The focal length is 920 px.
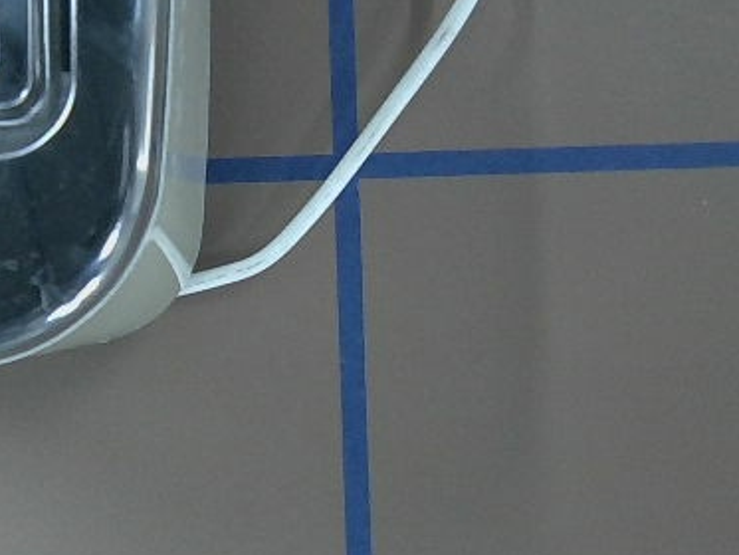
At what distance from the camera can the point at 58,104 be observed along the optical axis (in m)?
0.17

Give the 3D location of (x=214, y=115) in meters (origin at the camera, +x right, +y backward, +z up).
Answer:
(-0.060, -0.355, 0.063)

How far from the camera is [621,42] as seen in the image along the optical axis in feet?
1.23

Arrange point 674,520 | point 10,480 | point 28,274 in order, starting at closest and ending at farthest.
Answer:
point 28,274
point 10,480
point 674,520

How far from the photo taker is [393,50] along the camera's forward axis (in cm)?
36.5

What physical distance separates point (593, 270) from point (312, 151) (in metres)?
0.12

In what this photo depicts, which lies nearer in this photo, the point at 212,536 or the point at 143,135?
the point at 143,135

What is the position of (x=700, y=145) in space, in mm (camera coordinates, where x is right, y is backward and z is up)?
(128, -378, 51)

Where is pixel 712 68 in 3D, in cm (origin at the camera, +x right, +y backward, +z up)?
(13.2, -38.0, 8.1)

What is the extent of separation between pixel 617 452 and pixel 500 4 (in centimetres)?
18.1

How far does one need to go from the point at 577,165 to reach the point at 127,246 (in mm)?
236

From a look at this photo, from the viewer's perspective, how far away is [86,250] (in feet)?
0.57

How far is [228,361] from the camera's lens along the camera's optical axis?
1.159 ft

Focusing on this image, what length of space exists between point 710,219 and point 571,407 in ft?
0.30

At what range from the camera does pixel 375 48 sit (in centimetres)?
36.4

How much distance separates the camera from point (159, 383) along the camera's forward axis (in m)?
0.35

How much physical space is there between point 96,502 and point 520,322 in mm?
180

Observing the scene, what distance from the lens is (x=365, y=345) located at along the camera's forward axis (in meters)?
0.36

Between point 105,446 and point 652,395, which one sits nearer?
point 105,446

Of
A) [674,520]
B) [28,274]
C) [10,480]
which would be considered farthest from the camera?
[674,520]

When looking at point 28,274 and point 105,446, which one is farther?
point 105,446

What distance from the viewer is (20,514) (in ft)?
1.12
